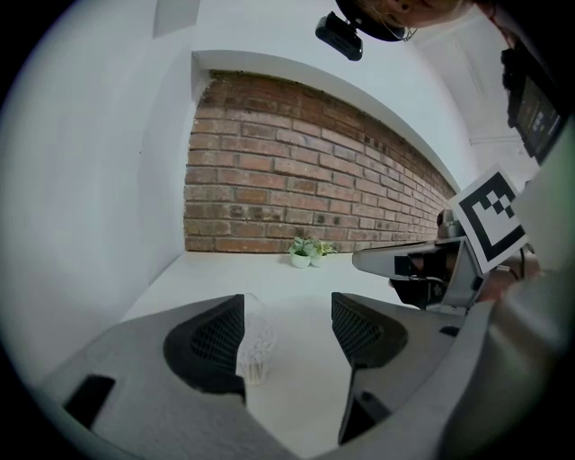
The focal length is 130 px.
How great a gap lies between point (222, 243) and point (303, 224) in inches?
12.07

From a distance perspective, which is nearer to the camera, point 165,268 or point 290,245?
point 165,268

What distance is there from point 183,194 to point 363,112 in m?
0.87

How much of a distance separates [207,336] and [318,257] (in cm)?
38.4

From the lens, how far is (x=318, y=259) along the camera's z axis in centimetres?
41.5

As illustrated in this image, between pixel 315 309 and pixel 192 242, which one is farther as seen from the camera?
pixel 192 242

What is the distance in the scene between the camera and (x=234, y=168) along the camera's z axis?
16.36 inches

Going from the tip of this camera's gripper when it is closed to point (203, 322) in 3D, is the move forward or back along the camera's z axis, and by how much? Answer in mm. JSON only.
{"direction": "back", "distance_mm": 57}

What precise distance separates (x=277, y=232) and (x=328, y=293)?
278 millimetres

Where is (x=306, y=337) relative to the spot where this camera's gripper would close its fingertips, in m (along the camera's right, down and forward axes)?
(0.025, 0.118, 0.070)

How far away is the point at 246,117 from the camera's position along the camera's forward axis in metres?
0.39

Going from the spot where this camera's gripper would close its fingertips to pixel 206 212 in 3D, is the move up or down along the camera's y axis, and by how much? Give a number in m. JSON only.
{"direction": "up", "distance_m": 0.111}

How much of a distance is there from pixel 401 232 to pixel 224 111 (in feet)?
3.59

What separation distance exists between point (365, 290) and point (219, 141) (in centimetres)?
63.3

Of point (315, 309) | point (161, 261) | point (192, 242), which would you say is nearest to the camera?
point (315, 309)

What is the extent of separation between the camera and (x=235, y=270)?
35.6 centimetres

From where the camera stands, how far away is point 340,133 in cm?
48.8

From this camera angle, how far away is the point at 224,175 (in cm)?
41.1

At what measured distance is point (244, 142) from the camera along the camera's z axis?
0.41m

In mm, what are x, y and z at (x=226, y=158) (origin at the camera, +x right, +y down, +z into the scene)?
(-197, -237, 402)

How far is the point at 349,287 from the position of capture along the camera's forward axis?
322 mm

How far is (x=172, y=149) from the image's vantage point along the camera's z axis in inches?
11.42

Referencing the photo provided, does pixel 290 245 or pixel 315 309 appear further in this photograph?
pixel 290 245

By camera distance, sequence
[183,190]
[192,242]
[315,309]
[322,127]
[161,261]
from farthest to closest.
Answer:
[322,127]
[192,242]
[183,190]
[161,261]
[315,309]

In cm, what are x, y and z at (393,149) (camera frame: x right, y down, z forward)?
(60.4, -45.1, 58.0)

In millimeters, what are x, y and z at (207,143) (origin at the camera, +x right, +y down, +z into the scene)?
(-264, -290, 373)

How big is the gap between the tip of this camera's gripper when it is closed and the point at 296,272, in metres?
0.29
